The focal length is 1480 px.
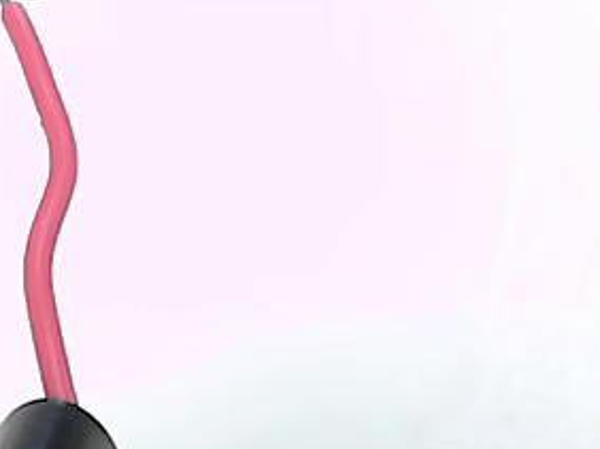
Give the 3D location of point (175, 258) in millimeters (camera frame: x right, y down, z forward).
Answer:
(-21, 6, 243)

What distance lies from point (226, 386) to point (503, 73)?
0.074 m

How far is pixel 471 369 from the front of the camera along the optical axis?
0.777 feet

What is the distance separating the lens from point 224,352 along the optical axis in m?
0.238

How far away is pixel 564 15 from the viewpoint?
26.2 cm

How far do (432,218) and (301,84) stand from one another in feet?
0.110

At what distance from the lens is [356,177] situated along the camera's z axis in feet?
0.818

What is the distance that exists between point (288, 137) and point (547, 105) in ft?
0.151

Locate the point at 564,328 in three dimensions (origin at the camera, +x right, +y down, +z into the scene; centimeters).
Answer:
(4.4, 1.8, 24.0)

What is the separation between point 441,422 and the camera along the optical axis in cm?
23.4

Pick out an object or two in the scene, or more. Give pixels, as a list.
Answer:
- wire (52, 220)

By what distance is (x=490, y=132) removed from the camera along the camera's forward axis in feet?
0.829

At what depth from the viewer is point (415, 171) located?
0.250 m

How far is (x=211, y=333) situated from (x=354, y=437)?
0.095ft

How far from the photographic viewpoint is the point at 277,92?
25.5 cm
